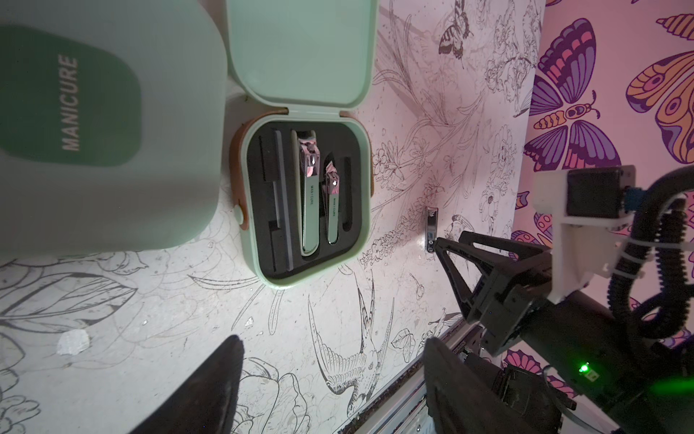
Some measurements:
**Question:** In three-dimensional space, how far apart are the small loose clipper at x=432, y=224 and the open mint-green nail clipper case at x=308, y=203 (cm)? Roughly is fine. Say it as you would aloud.
**Answer:** nineteen centimetres

**Question:** Does the gap between the lens and the small loose clipper at x=432, y=224 exceed 20 centimetres? Return a boolean.
**Answer:** true

**Question:** Tell me how far into the scene the slim file at x=282, y=195 sits, measured from the camera. Measure in cm. Roughly is fine. Say it as you would aloud.
**Answer:** sixteen centimetres

**Question:** From the camera, how far is point x=613, y=411 (cm)? Roughly is fine. Say it as you would aloud.
**Answer:** fifteen centimetres

**Question:** Looking at this photo, what's the depth of the closed case marked MANICURE at x=93, y=132 (cm)? Roughly is fine. Say it as you would aloud.
**Answer:** nine centimetres

**Question:** Judging from the image, how far is point x=490, y=157 from the slim file at x=282, y=195 (cm)? Roughly is fine. Say it as you would aloud.
**Answer:** forty-one centimetres

**Question:** Guess how far point x=376, y=233 is from the lens. Measure in cm. Roughly is fine. Say it as you would aloud.
**Answer:** twenty-five centimetres

